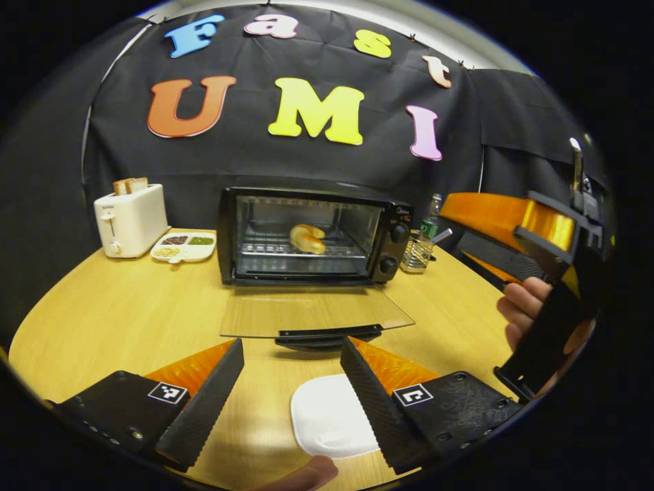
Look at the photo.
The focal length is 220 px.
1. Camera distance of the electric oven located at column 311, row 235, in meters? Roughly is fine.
~0.38 meters.
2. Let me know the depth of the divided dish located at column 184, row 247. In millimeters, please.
~426 millimeters.
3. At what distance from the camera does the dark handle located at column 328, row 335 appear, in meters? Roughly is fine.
~0.22 meters.
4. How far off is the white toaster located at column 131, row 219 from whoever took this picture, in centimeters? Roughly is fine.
~31 centimeters.
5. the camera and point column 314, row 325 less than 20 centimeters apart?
No.
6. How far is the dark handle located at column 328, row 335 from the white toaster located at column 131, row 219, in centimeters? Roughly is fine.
~45 centimeters.
